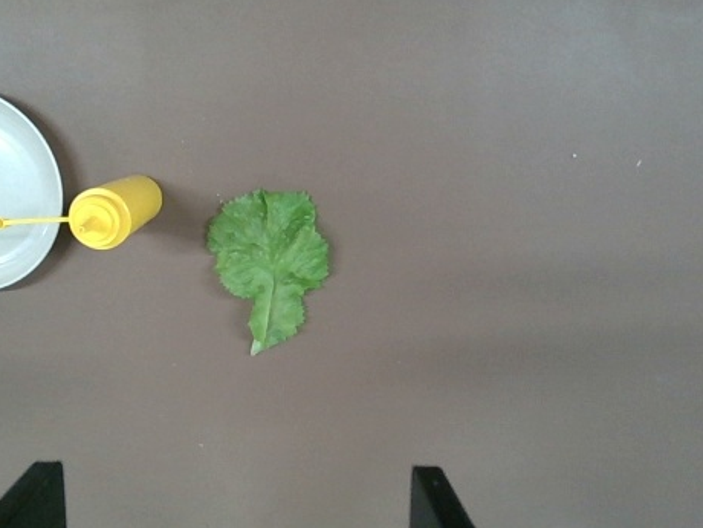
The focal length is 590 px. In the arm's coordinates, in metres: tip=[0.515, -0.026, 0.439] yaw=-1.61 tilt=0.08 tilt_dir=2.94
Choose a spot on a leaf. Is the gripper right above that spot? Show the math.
Leaf: pixel (269, 250)
Where the gripper would land: (271, 243)
Offset right in the picture ≈ -0.002 m
Offset up in the picture ≈ -0.007 m
Picture right, in the arm's axes = (cos(yaw), sin(yaw)) = (cos(-1.61), sin(-1.61)) = (-0.039, -0.999)
Picture up, in the arm's axes = (-sin(yaw), cos(yaw)) = (0.999, -0.039)
Move = offset right × picture right + offset up × picture up = -0.002 × (-0.039, -0.999) + (-0.007) × (0.999, -0.039) = (-0.007, 0.002) m
Target = tip + move = (0.515, -0.026) + (-0.007, 0.002) = (0.508, -0.024) m
Distance to move = √((-0.007)² + 0.002²) = 0.007 m
Lined up (within 0.02 m)? 0.007 < 0.02, so yes
